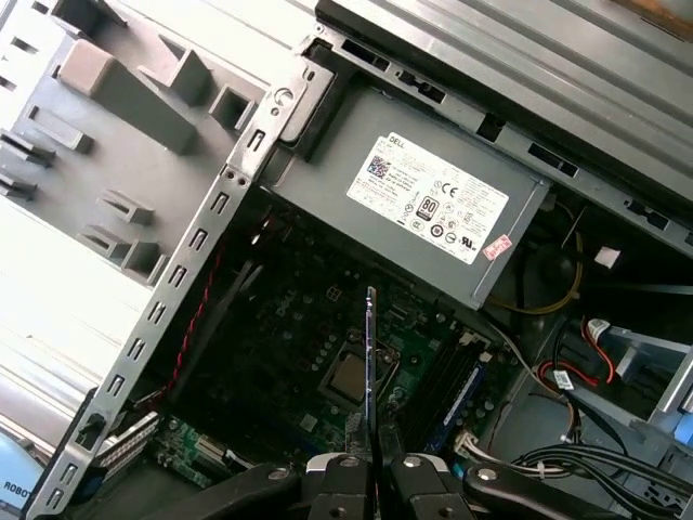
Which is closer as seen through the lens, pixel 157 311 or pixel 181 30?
pixel 157 311

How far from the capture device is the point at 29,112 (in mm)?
389

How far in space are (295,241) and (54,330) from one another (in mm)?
247

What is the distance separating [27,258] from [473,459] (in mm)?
439

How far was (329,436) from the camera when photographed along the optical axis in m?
0.37

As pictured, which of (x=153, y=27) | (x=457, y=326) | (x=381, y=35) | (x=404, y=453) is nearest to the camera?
(x=404, y=453)

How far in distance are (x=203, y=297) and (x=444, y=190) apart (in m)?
0.14

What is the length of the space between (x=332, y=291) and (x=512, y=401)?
18.5 cm

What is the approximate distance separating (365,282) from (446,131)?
0.564 feet

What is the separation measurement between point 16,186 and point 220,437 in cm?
29.2

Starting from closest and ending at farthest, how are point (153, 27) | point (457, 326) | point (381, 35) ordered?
point (381, 35) < point (457, 326) < point (153, 27)

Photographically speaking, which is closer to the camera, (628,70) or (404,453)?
(404,453)

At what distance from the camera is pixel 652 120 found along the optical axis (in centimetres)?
37.9

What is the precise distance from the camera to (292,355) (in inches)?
14.80

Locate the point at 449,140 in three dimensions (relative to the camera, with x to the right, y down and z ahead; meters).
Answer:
(0.057, -0.068, 0.232)

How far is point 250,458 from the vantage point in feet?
1.00

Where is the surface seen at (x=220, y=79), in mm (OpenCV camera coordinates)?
(-115, -172, 394)

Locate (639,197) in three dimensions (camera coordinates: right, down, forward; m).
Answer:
(0.150, -0.035, 0.216)

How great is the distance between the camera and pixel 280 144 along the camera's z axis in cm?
22.7

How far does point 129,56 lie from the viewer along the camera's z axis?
0.40 metres

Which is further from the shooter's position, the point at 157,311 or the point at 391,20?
the point at 391,20

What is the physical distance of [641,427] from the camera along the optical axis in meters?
0.23

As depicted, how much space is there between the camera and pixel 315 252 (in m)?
0.38
